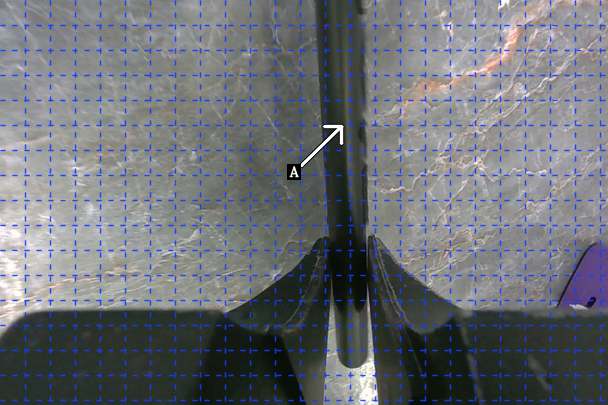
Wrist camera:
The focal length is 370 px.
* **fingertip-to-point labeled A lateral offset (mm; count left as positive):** +2
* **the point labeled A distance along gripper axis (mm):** 13
